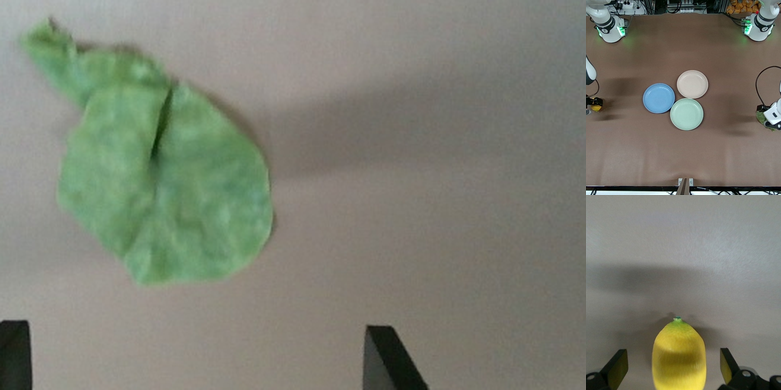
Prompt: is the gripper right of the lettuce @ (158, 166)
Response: yes

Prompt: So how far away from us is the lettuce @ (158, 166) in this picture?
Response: about 10.8 inches

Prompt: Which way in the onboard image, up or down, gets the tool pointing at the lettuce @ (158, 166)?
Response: up

